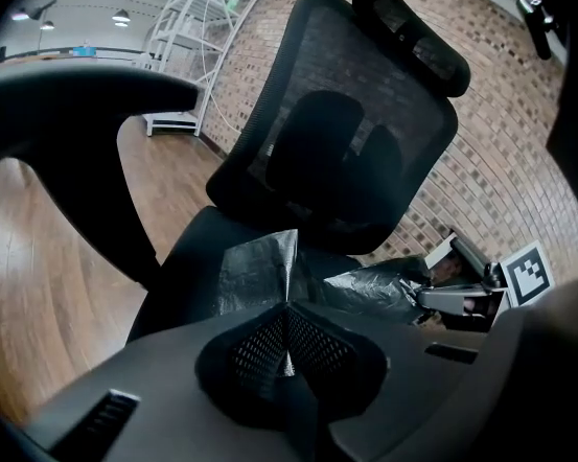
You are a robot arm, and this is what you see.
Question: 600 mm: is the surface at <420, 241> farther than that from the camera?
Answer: yes

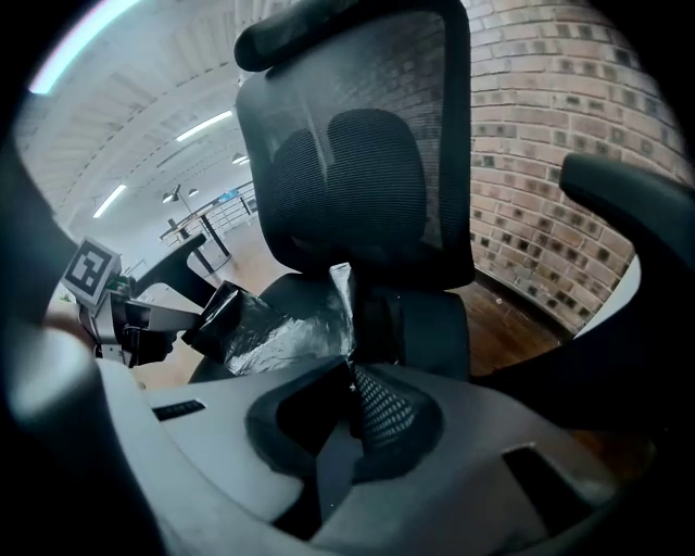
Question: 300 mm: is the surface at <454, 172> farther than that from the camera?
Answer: no

